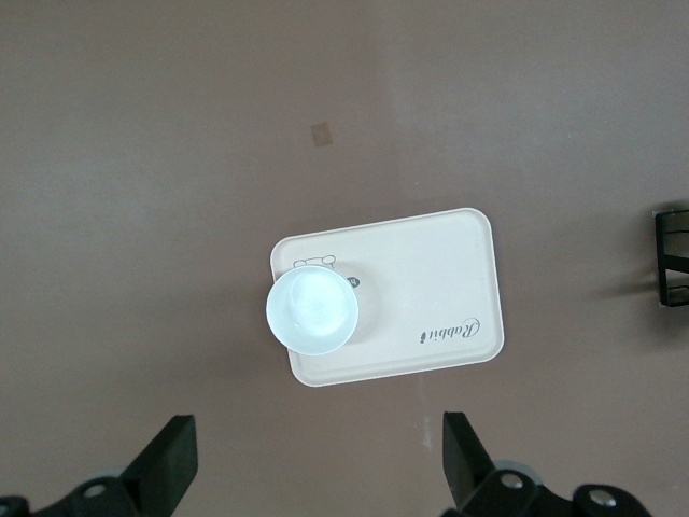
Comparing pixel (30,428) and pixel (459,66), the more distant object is pixel (30,428).
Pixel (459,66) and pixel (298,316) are 39.6 cm apart.
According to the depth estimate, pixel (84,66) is 55.9 cm from the camera.
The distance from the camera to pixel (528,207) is 56.7 cm.
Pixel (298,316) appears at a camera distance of 58.0 cm.
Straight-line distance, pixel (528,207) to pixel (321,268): 29.3 cm.
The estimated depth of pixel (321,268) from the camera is 54.6 cm.
